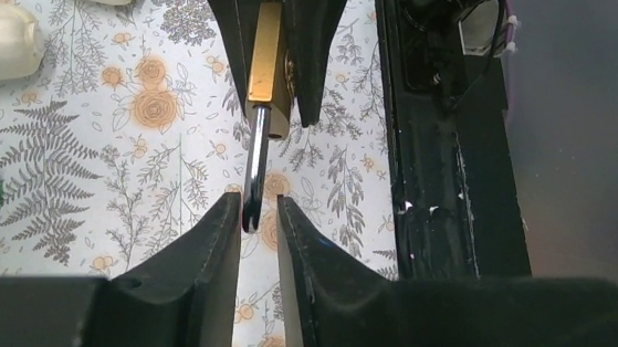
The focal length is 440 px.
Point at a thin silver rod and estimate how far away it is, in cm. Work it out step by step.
Position in the image: (262, 114)
Opposite edges: (249, 232), (262, 106)
Size in pixels = √((262 − 249)² + (232 − 106)²) = 127 px
Actual size ≈ 3.6 cm
Distance from the camera = focal length × actual size ÷ size in pixels = 440 × 3.6 ÷ 127 = 12.5 cm
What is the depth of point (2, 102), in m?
0.414
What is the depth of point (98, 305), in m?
0.033
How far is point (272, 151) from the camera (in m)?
0.424
